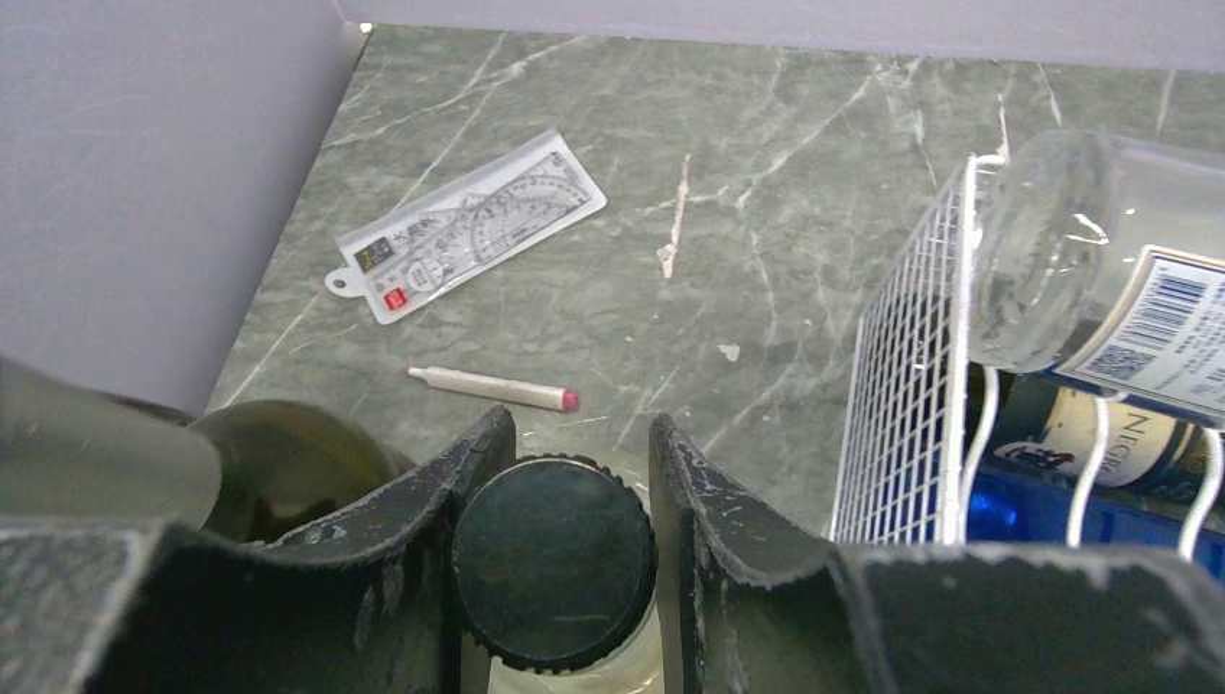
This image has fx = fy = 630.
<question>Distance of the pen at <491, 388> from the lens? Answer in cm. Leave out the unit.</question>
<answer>37.8</answer>
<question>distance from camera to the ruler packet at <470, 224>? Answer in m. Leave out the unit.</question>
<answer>0.432</answer>
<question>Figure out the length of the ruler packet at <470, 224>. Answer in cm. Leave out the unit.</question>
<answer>19.0</answer>
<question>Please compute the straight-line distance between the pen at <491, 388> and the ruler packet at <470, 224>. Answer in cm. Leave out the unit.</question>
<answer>12.5</answer>
